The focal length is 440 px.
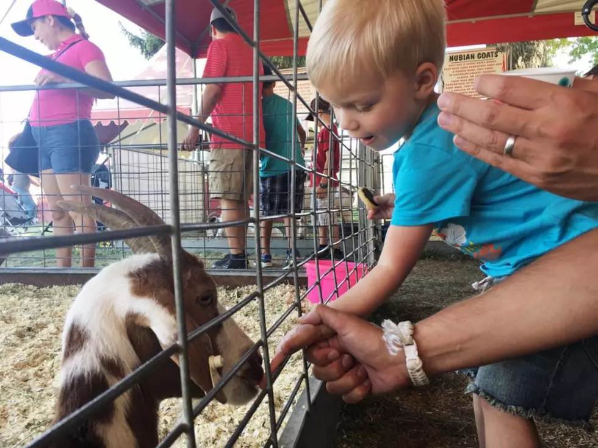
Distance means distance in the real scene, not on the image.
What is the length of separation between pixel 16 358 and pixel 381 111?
2045 mm

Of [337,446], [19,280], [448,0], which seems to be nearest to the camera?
[337,446]

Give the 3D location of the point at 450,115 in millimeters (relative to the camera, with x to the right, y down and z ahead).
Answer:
(251, -181, 732)

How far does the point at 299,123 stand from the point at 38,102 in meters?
2.06

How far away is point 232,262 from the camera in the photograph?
342 cm

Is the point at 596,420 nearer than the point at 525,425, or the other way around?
the point at 525,425

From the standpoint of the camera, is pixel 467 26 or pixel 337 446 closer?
pixel 337 446

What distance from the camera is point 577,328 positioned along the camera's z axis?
0.84 metres

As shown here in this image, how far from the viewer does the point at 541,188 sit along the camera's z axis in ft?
2.49

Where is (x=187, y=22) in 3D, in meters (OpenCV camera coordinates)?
(-1.21, -2.19, 4.79)

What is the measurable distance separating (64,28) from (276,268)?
2140 mm

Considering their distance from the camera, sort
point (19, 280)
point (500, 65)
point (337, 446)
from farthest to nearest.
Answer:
1. point (500, 65)
2. point (19, 280)
3. point (337, 446)

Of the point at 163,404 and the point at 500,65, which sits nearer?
the point at 163,404

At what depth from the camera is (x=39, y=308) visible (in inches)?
112

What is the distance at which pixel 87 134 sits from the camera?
2.99 meters

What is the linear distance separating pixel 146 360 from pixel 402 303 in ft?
7.33

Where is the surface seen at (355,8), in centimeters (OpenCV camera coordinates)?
(12, -47, 97)

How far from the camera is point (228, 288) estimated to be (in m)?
3.29

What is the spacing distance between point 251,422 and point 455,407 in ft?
2.68

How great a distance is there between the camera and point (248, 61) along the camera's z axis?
9.14 feet

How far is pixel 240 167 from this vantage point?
3061 mm

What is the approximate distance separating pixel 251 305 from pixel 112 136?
18.2 ft

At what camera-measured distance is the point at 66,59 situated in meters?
2.56
